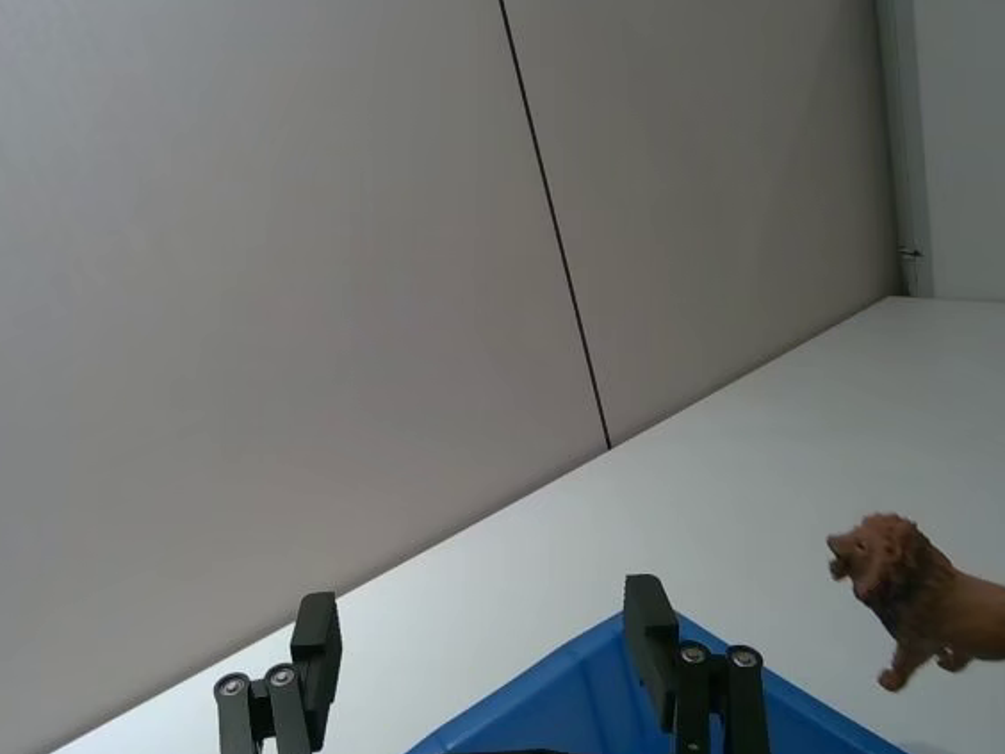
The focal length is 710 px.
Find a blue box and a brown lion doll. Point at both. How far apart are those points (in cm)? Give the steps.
Blue box: pixel (580, 703), depth ≈ 32.4 cm
Brown lion doll: pixel (948, 614), depth ≈ 23.8 cm
Difference in the image plane ≈ 13.0 cm
Depth difference = 32.4 - 23.8 = 8.6 cm
Total distance = √(difference in the image plane² + depth difference²) = √(13.0² + 8.6²) = 15.6 cm
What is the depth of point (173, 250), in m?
0.470
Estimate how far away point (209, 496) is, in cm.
50.1
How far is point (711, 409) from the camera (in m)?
0.679
